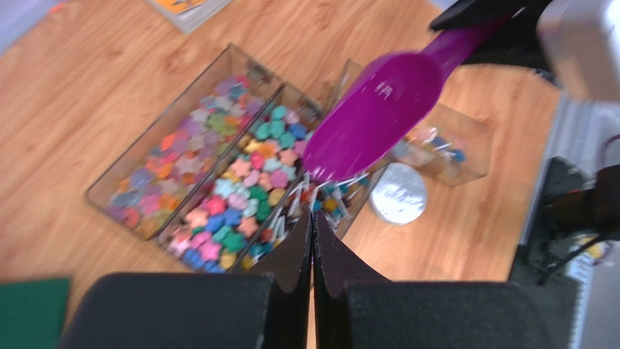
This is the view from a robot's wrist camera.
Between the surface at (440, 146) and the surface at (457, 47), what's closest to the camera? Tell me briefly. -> Looks like the surface at (457, 47).
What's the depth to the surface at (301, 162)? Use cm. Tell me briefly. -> About 41.0 cm.
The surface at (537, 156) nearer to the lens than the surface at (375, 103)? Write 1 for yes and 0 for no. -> 0
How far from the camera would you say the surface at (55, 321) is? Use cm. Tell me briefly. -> Looks like 29.6 cm.
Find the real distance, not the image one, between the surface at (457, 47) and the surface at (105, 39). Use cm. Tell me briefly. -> My estimate is 41.9 cm.
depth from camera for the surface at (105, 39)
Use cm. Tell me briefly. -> Somewhere near 39.9 cm.
